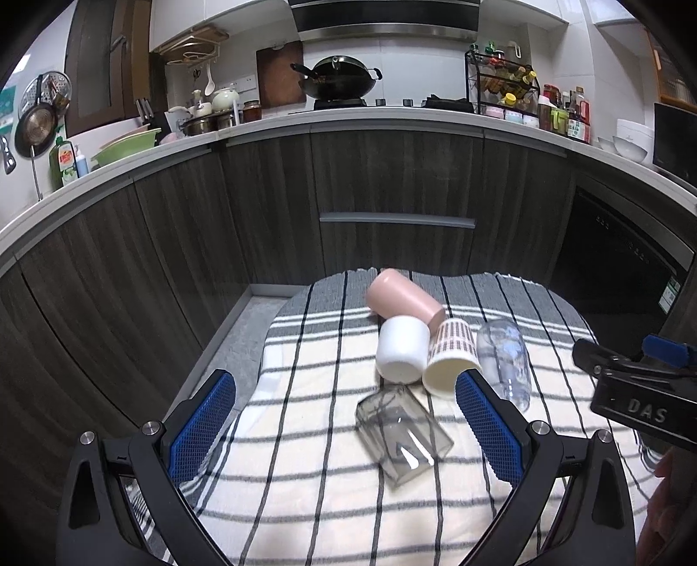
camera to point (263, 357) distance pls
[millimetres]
~377 mm.
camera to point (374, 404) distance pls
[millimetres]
~249 mm.
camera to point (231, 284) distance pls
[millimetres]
~1079 mm.
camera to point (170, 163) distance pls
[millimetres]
~626 mm.
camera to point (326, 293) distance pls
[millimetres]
~495 mm.
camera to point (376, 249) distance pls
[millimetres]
~1029 mm.
